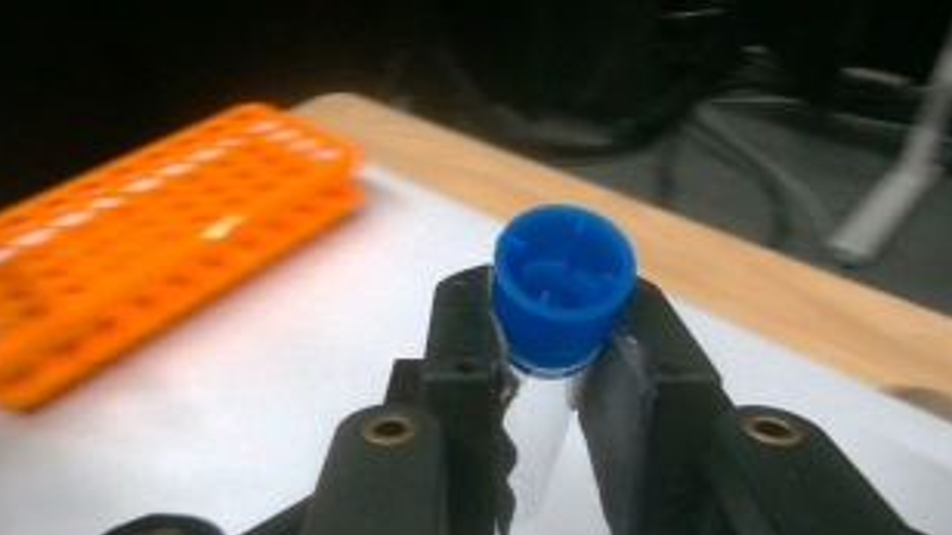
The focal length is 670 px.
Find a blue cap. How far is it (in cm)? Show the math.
Position in the image: (564, 258)
Edge pixels: (558, 373), (569, 207)
Span in pixels = sqrt((569 - 558)^2 + (373 - 207)^2) = 166 px
True span ≈ 2.2 cm
Depth = focal length * true span / span in pixels = 670 * 2.2 / 166 = 8.9 cm
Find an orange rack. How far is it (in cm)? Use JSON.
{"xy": [88, 267], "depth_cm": 35.2}
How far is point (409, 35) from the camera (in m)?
1.575
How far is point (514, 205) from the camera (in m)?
0.486
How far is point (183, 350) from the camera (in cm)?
36.7
